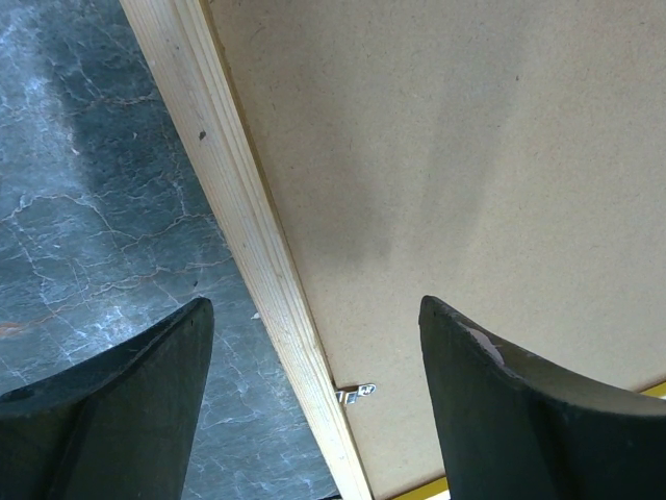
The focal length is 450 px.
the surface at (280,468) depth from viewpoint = 10 inches
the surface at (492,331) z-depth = 8 inches
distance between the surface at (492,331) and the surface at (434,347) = 4 inches
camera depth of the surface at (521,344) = 9 inches
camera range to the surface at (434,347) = 5 inches
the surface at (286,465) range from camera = 10 inches
